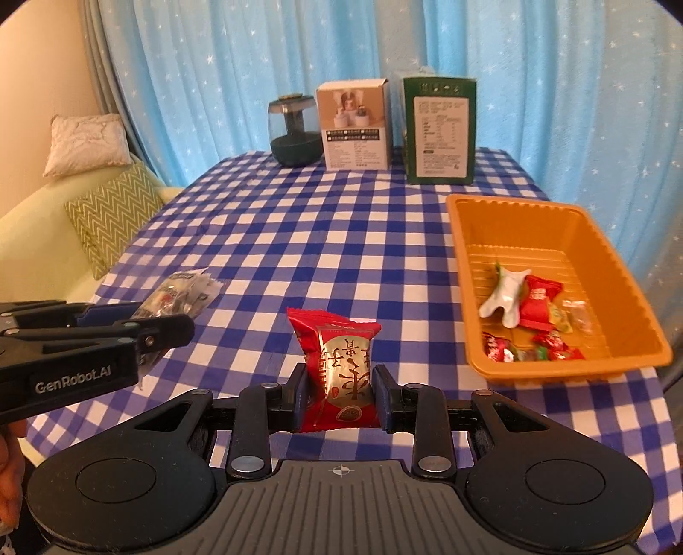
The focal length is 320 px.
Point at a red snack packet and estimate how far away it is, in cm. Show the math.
Pixel: (335, 343)
Opposite edges: (333, 314), (341, 427)
Apparent span = sqrt((341 - 333)^2 + (427 - 314)^2) = 113 px
Actual span ≈ 5.0 cm
Depth = focal length * actual span / apparent span = 320 * 5.0 / 113 = 14.2 cm
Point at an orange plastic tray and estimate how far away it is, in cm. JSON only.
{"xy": [556, 239], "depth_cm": 37.2}
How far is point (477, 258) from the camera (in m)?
0.39
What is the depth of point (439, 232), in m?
0.44
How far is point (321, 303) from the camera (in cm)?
36.4
